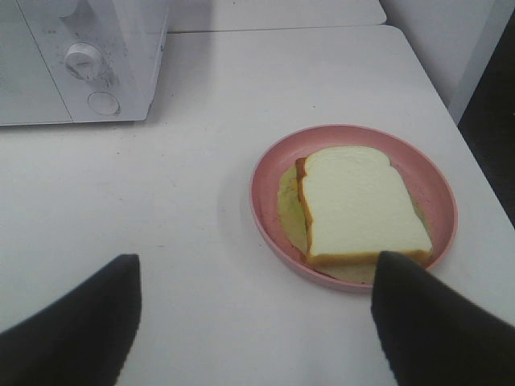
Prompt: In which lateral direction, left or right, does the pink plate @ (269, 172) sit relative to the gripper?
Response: right

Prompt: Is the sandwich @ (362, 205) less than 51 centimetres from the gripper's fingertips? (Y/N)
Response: Y

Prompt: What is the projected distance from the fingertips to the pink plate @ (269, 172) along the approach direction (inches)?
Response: 12.6 inches

